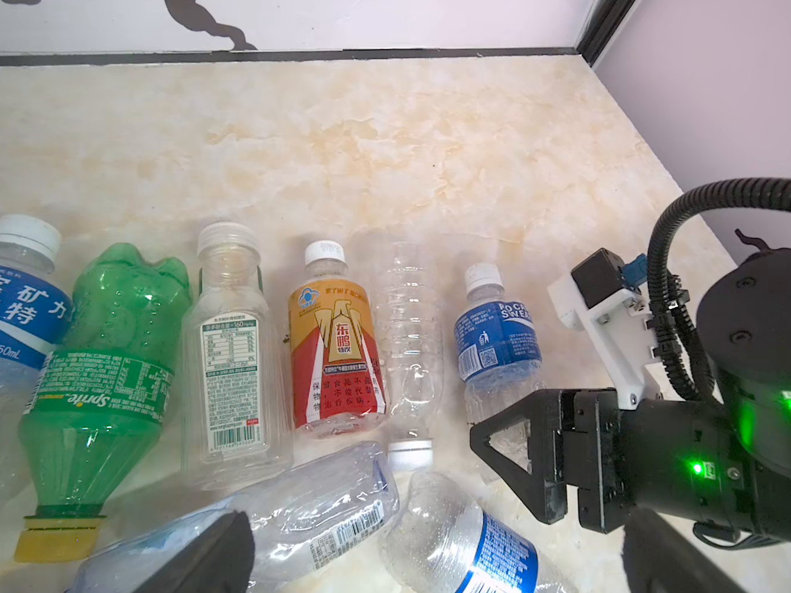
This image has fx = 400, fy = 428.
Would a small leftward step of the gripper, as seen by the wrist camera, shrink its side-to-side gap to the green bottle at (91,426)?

yes

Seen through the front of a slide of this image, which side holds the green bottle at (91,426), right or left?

left

